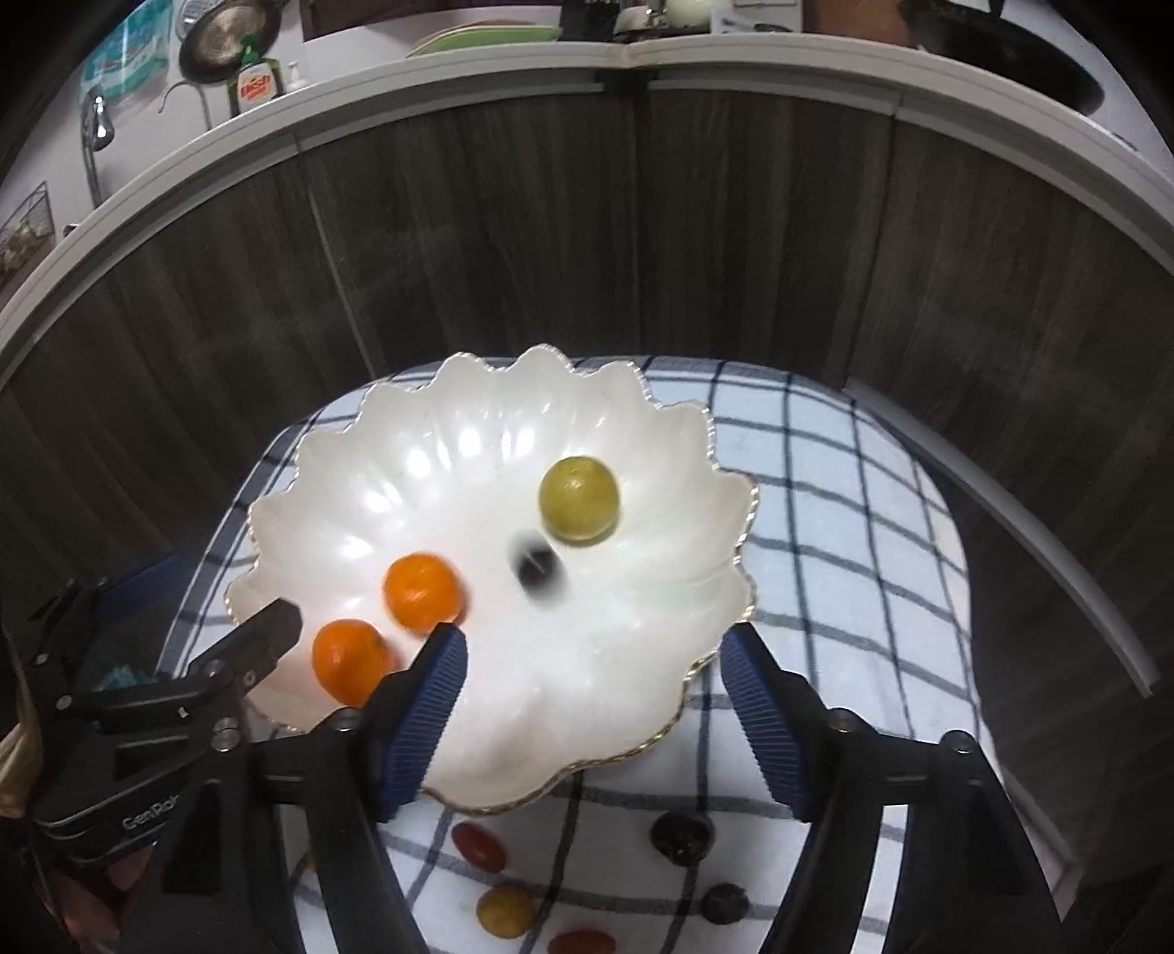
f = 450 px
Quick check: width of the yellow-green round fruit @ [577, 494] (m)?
0.045m
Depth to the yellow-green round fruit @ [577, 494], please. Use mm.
243mm
